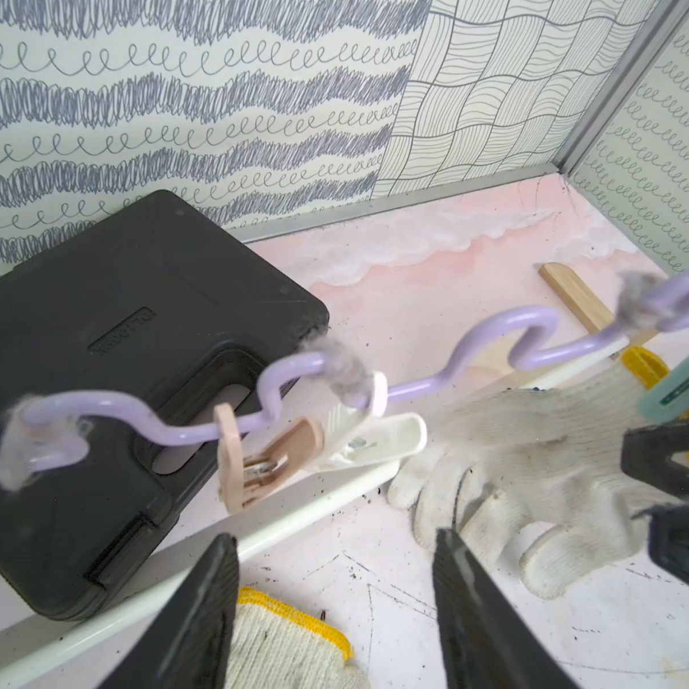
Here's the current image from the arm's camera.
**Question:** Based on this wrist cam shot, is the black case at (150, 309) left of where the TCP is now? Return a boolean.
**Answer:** true

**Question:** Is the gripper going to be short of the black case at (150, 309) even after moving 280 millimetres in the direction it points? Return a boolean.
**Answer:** false

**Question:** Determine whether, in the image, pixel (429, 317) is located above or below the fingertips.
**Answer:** above

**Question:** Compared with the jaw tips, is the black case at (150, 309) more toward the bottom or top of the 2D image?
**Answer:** top

